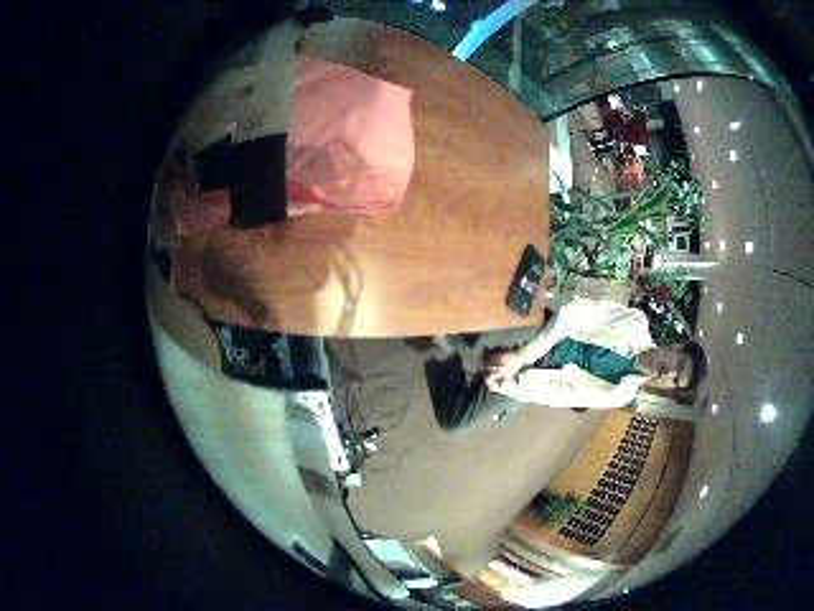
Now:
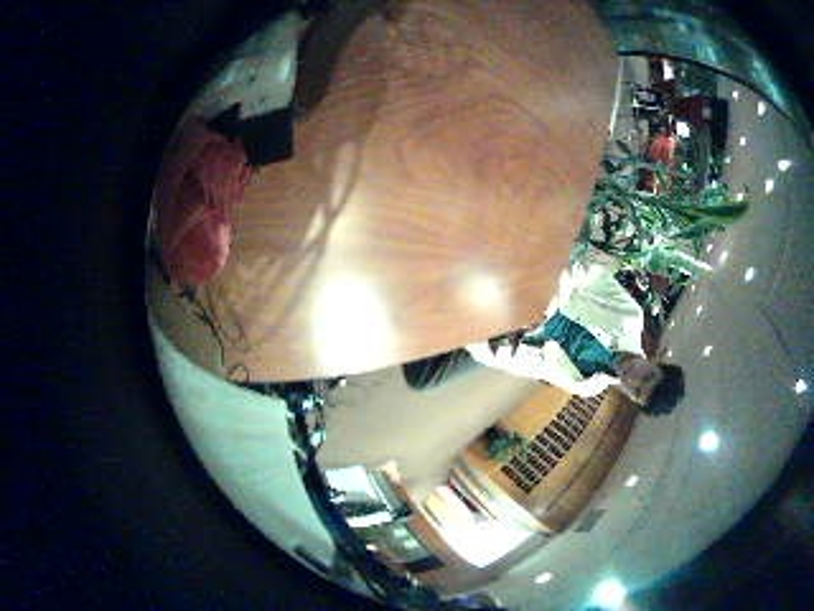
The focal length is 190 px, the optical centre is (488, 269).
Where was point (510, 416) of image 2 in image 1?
[557, 479]
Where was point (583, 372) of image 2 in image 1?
[610, 380]
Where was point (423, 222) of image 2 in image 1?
[454, 248]
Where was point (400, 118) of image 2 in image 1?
[440, 206]
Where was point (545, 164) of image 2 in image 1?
[507, 216]
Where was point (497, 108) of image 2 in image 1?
[476, 196]
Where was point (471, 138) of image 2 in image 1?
[468, 211]
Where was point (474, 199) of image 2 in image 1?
[474, 238]
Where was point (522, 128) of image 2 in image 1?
[490, 202]
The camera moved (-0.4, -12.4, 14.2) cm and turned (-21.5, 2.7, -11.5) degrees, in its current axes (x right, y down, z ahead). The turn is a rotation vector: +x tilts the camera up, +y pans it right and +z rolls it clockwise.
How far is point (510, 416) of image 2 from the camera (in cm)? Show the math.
In image 1: (557, 479)
Lens distortion: too large to triangulate
Depth ~ 384.9 cm
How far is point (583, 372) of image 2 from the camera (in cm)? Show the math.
In image 1: (610, 380)
Lens distortion: too large to triangulate
Depth ~ 63.1 cm
